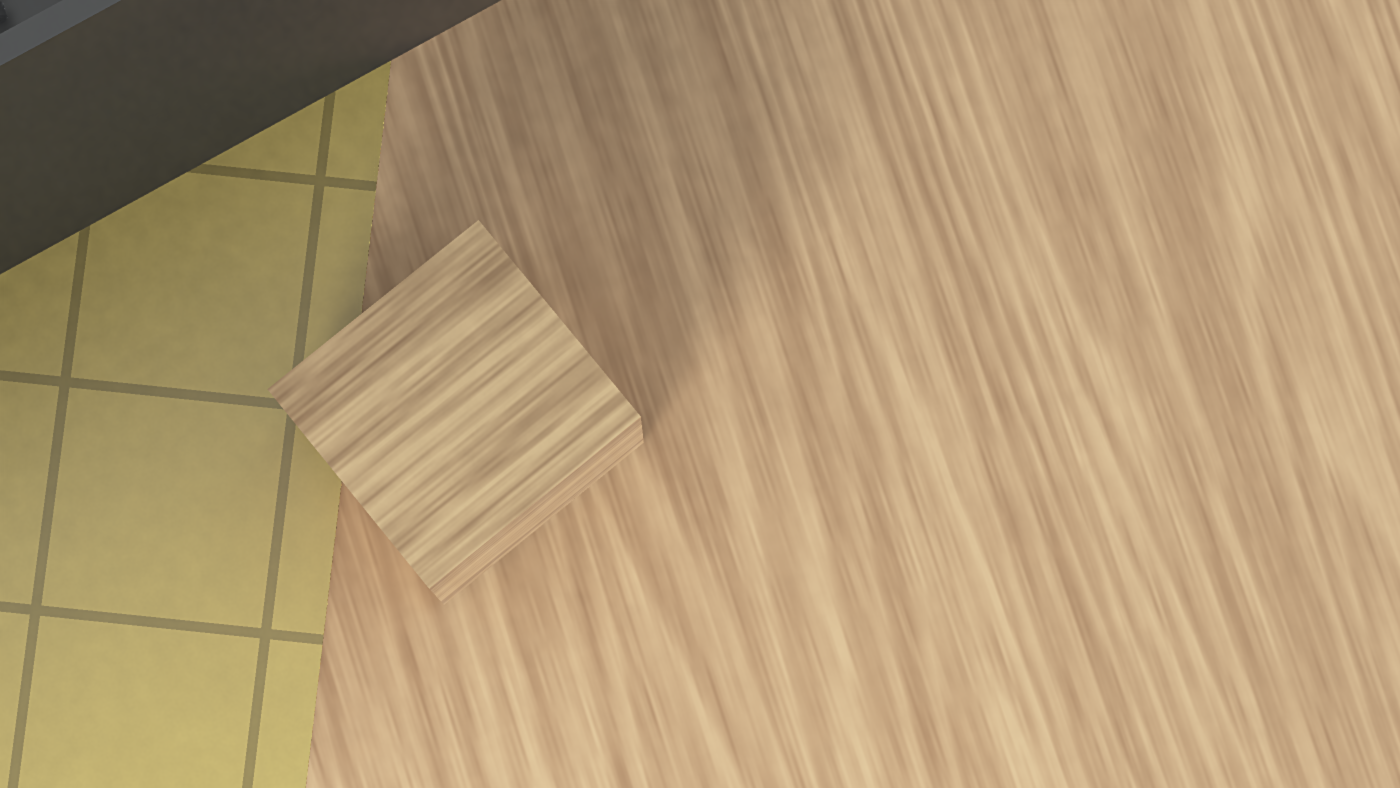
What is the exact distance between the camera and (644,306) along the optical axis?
0.674 m

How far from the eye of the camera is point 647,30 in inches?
26.83

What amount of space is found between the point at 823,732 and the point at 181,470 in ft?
0.436

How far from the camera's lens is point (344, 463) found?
24.82 inches

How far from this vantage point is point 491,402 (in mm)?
632

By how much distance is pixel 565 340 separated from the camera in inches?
24.95

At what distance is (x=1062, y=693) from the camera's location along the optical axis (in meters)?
0.664

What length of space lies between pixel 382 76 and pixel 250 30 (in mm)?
70

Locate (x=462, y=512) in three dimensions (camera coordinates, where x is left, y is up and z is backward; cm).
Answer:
(4.3, -2.1, -62.9)

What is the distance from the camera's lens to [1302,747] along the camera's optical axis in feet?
2.174

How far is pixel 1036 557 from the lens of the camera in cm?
66.8

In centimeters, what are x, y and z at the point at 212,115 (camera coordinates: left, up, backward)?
(9.1, 5.2, -64.9)

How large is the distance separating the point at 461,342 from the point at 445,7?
0.236 feet

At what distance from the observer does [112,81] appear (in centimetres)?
59.7

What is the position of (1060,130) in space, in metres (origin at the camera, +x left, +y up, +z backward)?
(-0.070, 0.051, -0.679)

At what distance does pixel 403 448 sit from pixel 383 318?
24 millimetres

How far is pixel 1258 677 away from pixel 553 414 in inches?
5.75

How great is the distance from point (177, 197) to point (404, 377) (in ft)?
0.242
